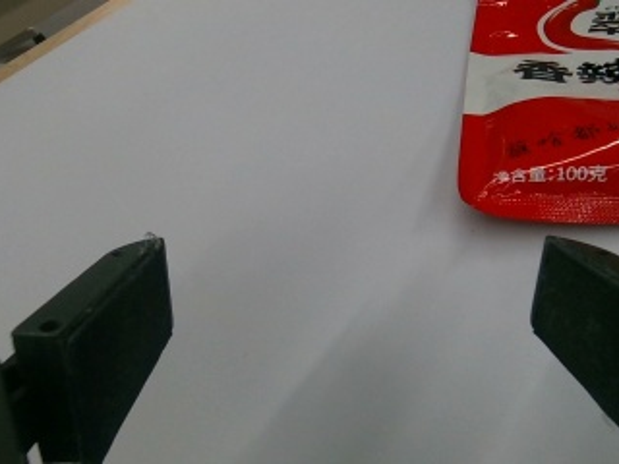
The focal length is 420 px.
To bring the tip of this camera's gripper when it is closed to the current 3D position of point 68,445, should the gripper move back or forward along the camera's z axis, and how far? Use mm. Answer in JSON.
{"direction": "back", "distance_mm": 51}

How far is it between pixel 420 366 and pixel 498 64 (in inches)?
6.59

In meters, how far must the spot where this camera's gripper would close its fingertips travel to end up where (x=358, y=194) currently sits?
0.084

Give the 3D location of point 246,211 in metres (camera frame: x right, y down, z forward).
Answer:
(-0.030, -0.010, 0.200)

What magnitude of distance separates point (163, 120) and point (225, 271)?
127mm

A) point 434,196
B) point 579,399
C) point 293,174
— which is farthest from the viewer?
point 293,174

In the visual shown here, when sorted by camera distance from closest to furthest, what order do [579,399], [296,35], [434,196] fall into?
[579,399] → [434,196] → [296,35]

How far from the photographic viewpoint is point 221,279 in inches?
7.10

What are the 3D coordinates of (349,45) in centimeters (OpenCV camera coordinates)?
(2.5, -11.9, 26.6)

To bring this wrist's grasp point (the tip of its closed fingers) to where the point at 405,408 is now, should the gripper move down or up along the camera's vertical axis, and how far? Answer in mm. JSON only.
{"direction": "down", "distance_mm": 50}

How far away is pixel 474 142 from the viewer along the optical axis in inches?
7.20

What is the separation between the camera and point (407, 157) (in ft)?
0.656

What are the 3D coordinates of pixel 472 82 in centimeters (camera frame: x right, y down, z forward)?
(8.5, -7.8, 21.8)

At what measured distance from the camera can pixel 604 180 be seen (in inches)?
5.96

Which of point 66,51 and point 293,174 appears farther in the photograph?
point 66,51

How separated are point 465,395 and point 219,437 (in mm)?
83

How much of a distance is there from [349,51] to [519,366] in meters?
0.206

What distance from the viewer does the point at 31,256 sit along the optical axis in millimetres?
212

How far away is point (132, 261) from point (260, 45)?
0.247m

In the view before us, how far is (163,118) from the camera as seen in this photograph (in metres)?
0.260

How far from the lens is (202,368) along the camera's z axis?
0.158 m

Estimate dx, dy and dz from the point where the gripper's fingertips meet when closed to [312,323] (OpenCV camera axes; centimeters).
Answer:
(-0.8, 2.8, 4.6)

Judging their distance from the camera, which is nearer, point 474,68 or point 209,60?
point 474,68

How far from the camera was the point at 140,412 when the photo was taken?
6.01 inches

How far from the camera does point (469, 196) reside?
16.2cm

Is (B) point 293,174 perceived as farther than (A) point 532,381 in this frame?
Yes
